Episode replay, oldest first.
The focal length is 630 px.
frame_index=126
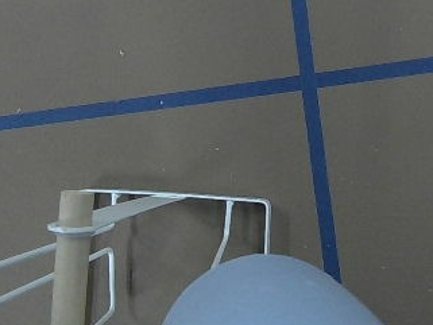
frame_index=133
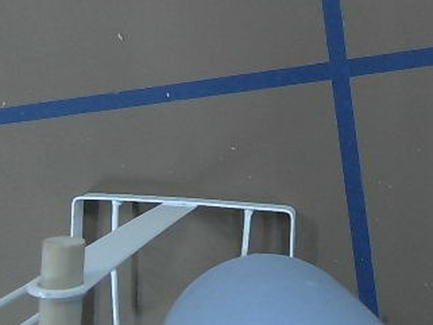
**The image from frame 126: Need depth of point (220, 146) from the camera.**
Approx. 42.3 centimeters

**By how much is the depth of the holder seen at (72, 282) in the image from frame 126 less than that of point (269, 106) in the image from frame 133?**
10.0 centimeters

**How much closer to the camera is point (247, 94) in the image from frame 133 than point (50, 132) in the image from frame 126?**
8.6 centimeters

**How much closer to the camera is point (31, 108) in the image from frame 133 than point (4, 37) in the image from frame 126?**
6.3 centimeters

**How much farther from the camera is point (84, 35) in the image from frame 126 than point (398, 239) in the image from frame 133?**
9.1 centimeters

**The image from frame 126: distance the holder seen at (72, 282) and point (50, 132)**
Approx. 20.8 centimeters

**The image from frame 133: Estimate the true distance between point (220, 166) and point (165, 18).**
Approx. 9.3 centimeters

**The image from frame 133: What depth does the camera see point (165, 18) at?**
Approx. 36.6 centimeters

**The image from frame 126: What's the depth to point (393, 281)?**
Approx. 40.2 centimeters

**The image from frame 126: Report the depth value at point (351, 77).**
Approx. 40.5 centimeters

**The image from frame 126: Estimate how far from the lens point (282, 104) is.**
Approx. 41.4 centimeters

